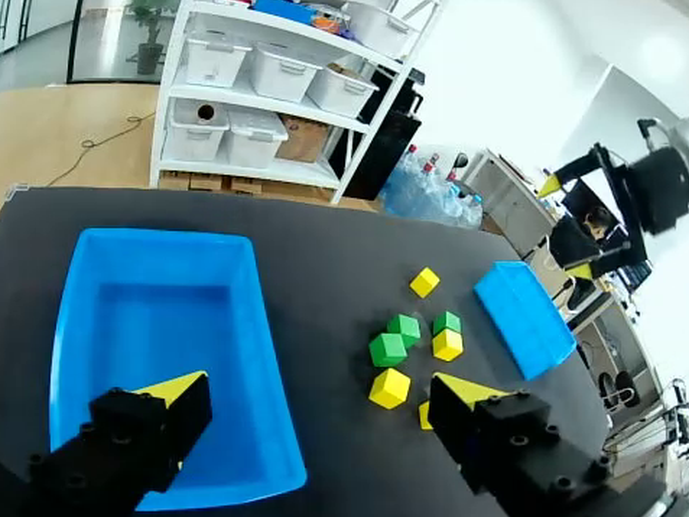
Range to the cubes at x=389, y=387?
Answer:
About 29.5 centimeters.
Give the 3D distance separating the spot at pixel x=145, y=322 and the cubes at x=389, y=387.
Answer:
Just about 25.6 centimeters.
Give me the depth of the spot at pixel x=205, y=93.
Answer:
I'd estimate 110.0 centimeters.
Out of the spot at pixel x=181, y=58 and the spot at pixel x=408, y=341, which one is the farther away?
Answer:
I'd go with the spot at pixel x=181, y=58.
